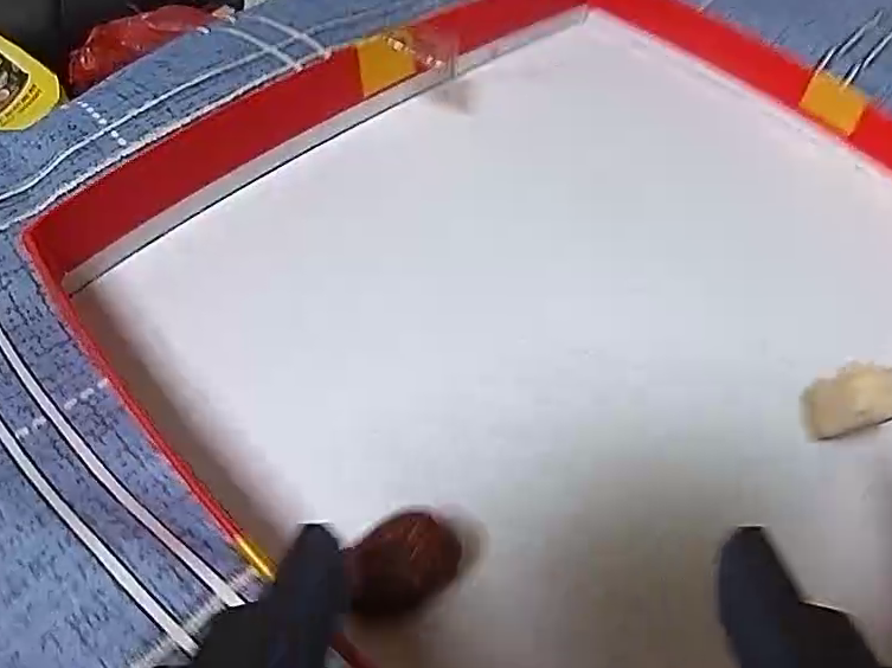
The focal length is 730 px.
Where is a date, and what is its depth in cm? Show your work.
Pixel: (404, 561)
Opposite edges: (373, 528), (428, 603)
Apparent span = √((428 − 373)² + (603 − 528)²) = 93 px
True span ≈ 1.8 cm
Depth = focal length × true span ÷ apparent span = 730 × 1.8 ÷ 93 = 14.1 cm
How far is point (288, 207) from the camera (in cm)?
20.8
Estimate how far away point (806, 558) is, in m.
0.161
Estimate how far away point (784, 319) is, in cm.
20.7
